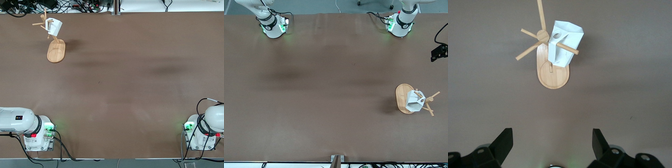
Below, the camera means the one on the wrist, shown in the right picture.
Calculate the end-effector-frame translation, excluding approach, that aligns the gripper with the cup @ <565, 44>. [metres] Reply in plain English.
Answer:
Jog 0.020 m right and 0.148 m up.
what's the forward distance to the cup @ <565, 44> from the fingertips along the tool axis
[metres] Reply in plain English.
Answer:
That'd be 0.176 m.
